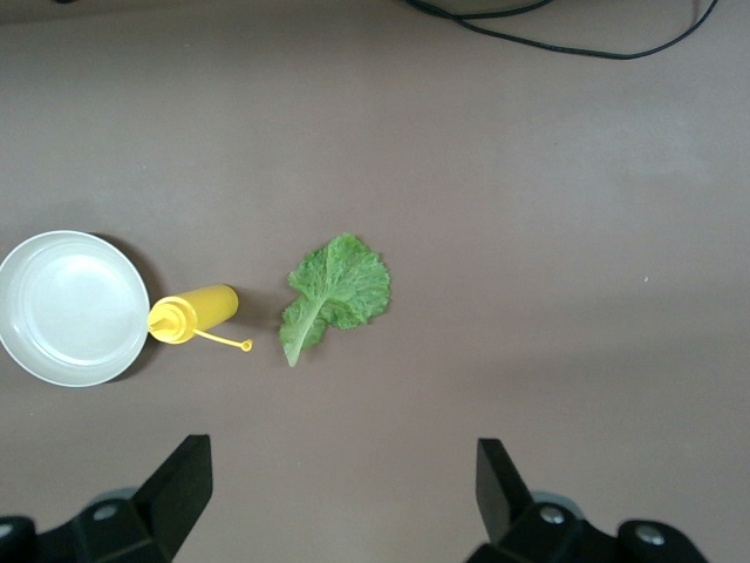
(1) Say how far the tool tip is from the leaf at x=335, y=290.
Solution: 40.1 cm
